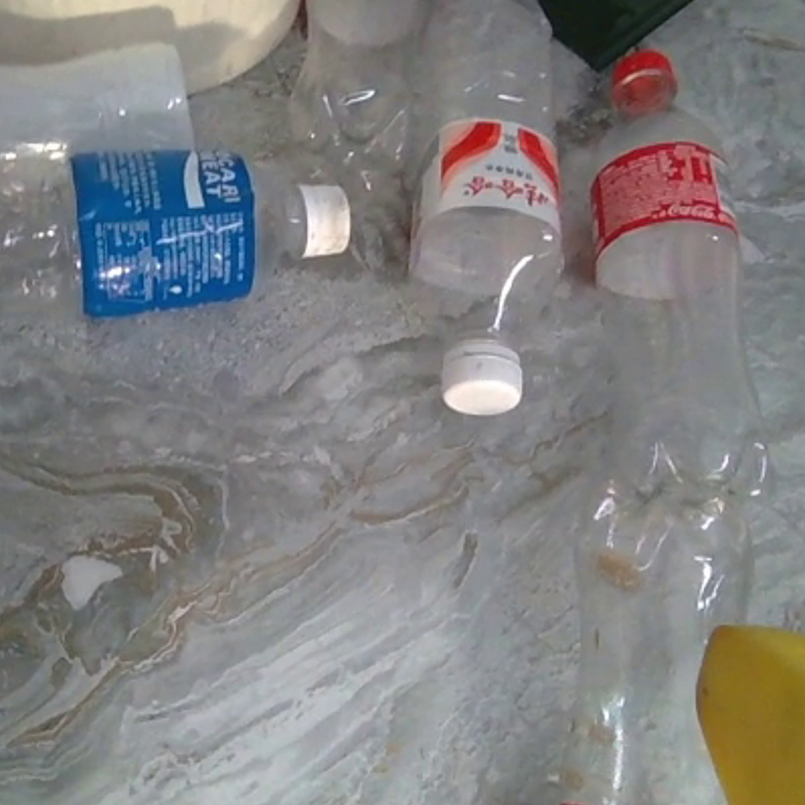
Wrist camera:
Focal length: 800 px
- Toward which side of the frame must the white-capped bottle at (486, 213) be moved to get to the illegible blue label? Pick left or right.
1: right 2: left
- 2: left
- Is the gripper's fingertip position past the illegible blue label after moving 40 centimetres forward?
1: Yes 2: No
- 1: Yes
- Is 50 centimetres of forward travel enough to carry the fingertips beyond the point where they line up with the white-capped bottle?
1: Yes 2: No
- 1: Yes
